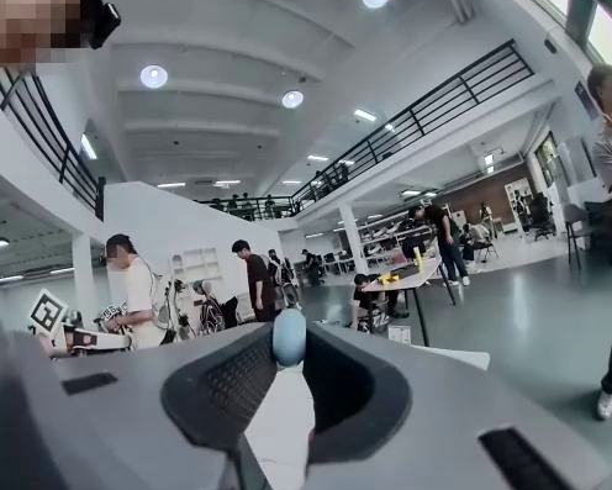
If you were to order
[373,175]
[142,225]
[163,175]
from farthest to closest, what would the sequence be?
[163,175] > [373,175] > [142,225]

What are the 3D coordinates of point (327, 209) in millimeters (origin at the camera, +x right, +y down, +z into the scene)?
(677, -1111, 5715)

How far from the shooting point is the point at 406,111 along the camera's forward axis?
3213mm

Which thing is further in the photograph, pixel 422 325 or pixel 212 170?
pixel 212 170

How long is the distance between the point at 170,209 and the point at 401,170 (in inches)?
200.10

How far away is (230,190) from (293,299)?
747.5cm

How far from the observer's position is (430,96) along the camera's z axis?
2786 millimetres

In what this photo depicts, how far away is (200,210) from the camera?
385.9cm

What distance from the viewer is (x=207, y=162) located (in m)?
6.701

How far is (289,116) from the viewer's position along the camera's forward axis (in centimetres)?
578.8

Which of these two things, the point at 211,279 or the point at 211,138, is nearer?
the point at 211,279

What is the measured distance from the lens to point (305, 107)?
18.127 ft

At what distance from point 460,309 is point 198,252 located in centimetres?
465.8

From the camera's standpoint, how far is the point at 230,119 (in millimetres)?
5103

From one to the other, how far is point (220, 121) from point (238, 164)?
254.1 cm

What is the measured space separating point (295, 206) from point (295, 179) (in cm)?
318.7

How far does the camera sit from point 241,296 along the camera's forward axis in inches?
136.69

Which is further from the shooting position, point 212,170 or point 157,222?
point 212,170

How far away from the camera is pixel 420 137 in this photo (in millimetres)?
3158

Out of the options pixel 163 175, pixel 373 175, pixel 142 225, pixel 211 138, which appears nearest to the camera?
pixel 142 225

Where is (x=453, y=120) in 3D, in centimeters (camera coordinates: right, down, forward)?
(262.6, -213.6, 241.2)

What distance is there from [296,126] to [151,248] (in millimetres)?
6117

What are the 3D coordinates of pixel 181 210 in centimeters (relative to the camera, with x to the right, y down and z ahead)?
(-274.4, -74.9, 359.4)
